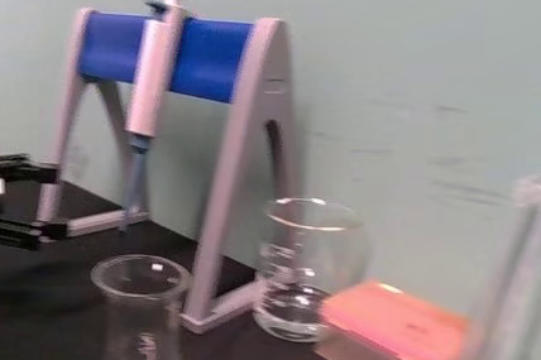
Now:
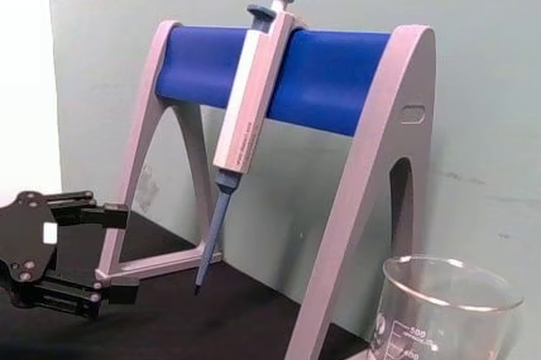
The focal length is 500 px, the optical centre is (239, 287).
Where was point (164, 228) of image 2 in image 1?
[96, 194]
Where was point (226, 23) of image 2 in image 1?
[134, 12]
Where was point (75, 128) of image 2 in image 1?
[5, 105]
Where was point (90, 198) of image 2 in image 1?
[25, 159]
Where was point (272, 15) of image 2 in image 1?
[165, 8]
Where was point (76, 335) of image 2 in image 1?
[21, 279]
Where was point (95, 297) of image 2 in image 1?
[34, 232]
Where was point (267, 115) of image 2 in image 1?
[169, 89]
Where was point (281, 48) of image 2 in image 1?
[176, 34]
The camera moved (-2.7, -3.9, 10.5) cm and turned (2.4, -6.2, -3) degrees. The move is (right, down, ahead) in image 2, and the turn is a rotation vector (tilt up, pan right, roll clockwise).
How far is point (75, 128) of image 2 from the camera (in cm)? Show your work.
In image 1: (5, 105)
Lens distortion: small
With the camera's turn undone = (5, 105) rotated by (-2.4, 6.2, 3) degrees = (79, 125)
Parallax in x = 79 − 75 = 4 px, too small to triangulate
Depth ≈ 94.3 cm
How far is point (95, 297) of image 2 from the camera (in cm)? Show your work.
In image 1: (34, 232)
Lens distortion: small
With the camera's turn undone = (34, 232) rotated by (-2.4, 6.2, 3) degrees = (98, 246)
Parallax in y = 246 − 297 = -51 px
Pixels from centre = 246 − 287 = -41 px
Depth = (focal length × move down − pixels from centre × move ahead) / parallax = (500 × (-3.9) − (-41) × 10.5) / (-51) = (-1950 − (-430.5)) / (-51) = -1519.5 / (-51) = 29.8 cm
